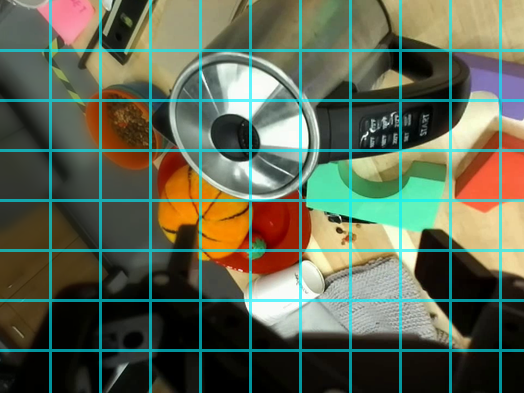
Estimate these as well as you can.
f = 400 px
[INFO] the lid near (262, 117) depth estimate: 0.266 m
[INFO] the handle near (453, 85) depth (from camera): 0.274 m
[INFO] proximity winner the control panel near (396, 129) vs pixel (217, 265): the control panel near (396, 129)
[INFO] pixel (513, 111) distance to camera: 0.385 m
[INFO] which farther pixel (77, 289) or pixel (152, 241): pixel (152, 241)
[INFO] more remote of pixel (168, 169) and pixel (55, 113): pixel (55, 113)
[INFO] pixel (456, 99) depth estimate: 0.277 m
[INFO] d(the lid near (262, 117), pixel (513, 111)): 0.260 m
